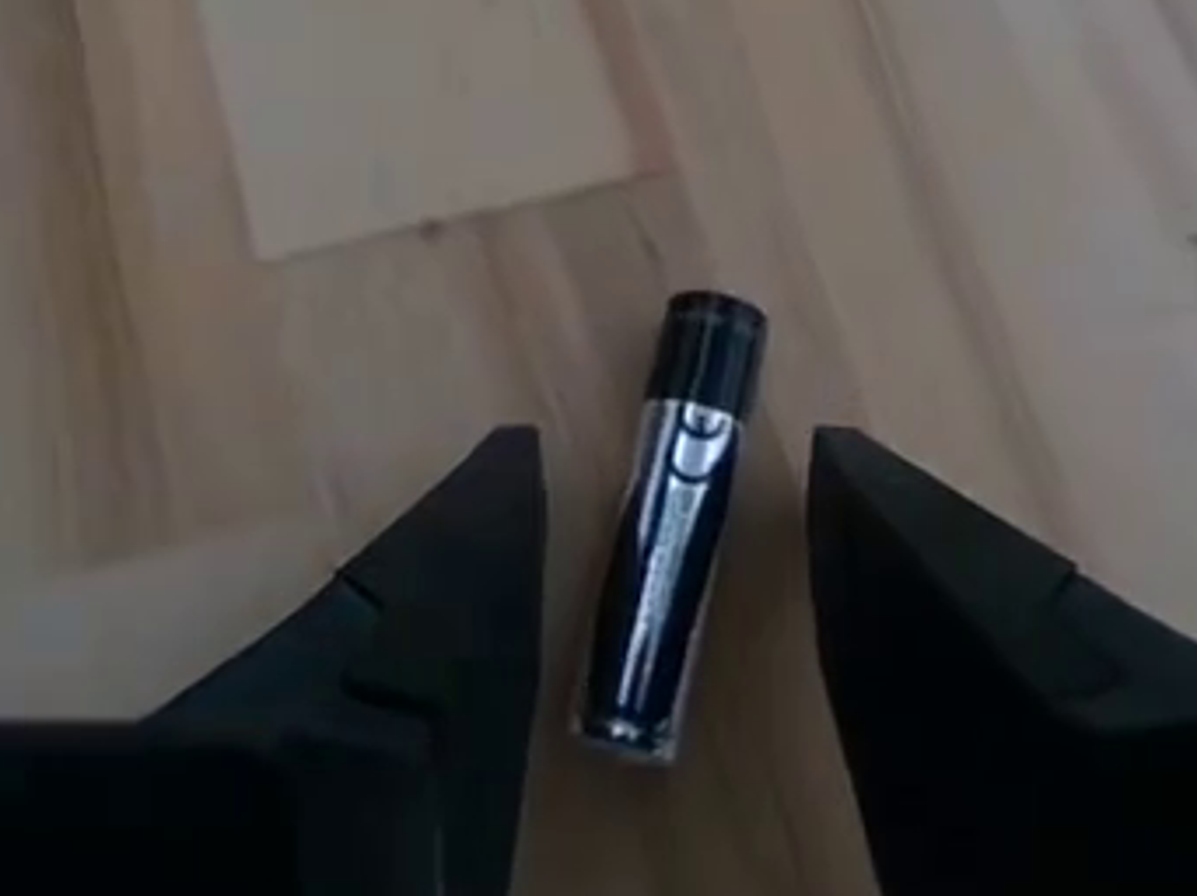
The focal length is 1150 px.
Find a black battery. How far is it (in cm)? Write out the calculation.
Location: (666, 523)
Edge pixels: (621, 753), (722, 295)
Size in the image = √((722 - 621)² + (753 - 295)²) = 469 px
Real size ≈ 4.3 cm
Distance from the camera = focal length · real size / size in the image = 1150 · 4.3 / 469 = 10.5 cm
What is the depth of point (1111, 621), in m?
0.07
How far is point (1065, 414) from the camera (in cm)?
12.0
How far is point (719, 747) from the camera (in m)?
0.10
